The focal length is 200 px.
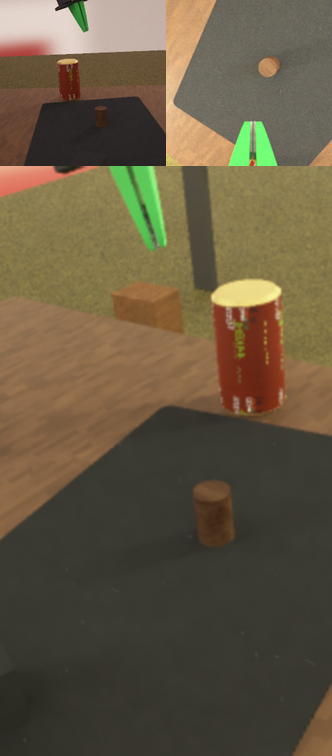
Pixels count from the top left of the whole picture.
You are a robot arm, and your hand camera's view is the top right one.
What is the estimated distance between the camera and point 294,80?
13.34 inches

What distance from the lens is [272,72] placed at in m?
0.30

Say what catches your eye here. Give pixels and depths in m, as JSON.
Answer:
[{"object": "cylinder", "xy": [268, 66], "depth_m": 0.302}]

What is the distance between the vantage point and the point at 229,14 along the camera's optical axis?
345mm

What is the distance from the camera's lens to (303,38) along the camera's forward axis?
324 mm

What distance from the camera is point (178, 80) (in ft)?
1.29

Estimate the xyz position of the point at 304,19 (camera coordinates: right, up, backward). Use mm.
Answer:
(86, 98, -318)

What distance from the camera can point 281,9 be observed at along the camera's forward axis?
0.32 meters

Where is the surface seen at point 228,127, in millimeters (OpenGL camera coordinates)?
(-42, -89, -386)

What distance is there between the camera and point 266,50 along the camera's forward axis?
341mm

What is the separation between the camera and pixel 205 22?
36.0cm
